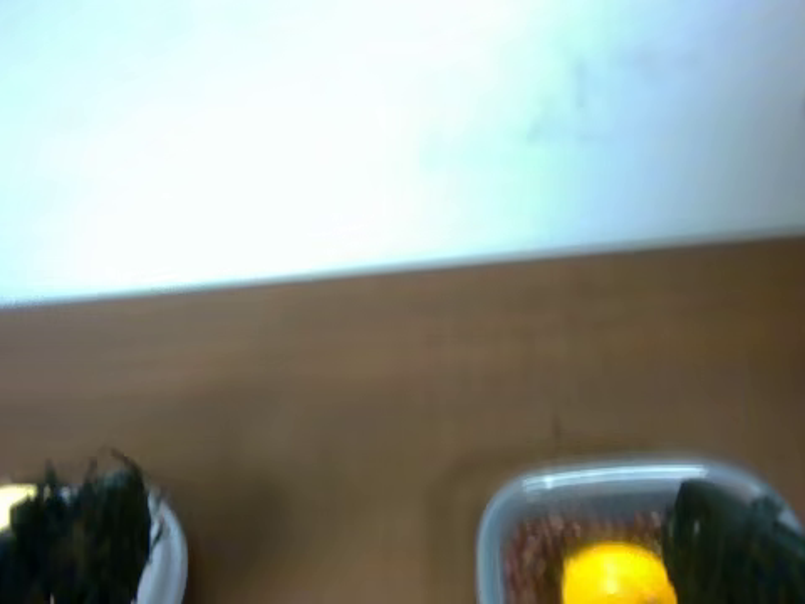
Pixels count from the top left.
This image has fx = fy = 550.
**pointing at the yellow scoop: required horizontal and vertical move
Reply in plain English.**
About 4.0 in to the right and 6.8 in down.

